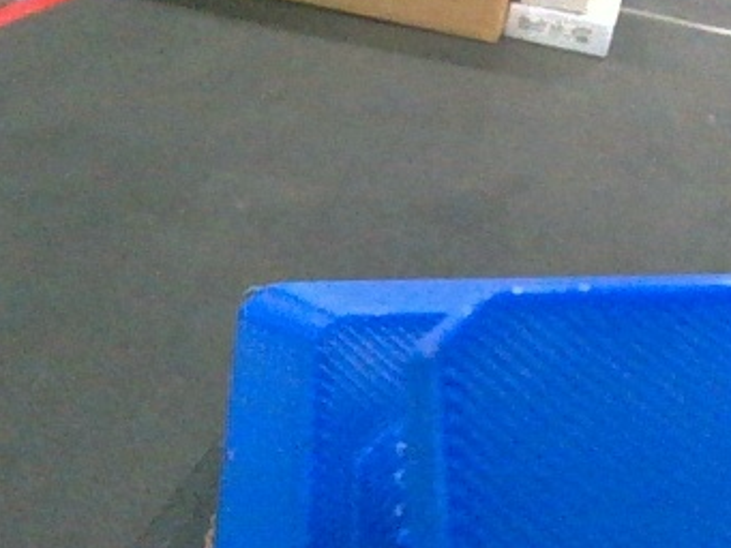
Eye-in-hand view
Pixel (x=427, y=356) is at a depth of 6.1cm.
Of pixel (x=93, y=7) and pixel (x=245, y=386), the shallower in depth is pixel (x=245, y=386).
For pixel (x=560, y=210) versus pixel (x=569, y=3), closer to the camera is pixel (x=560, y=210).
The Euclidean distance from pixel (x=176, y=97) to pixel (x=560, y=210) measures 38.0cm.
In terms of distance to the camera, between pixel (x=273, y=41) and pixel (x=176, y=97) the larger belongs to pixel (x=273, y=41).
